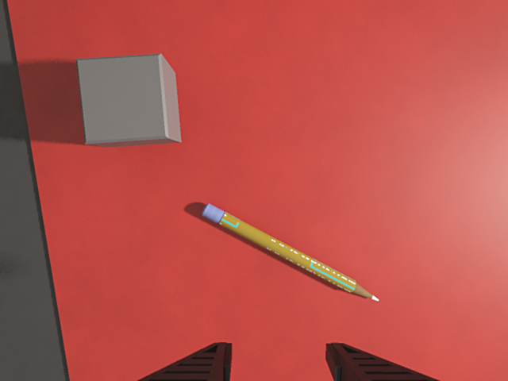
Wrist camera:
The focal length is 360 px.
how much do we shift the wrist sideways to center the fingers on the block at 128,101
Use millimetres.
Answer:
64 mm to the left, more or less.
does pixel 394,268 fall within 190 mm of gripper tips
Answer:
Yes.
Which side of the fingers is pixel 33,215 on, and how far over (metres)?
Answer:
It's 0.131 m to the left.
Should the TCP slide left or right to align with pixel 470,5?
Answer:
I'd say right.
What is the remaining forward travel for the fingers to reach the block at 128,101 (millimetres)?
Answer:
About 49 mm, forward only.
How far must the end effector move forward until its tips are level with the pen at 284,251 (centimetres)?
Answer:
8.2 cm.
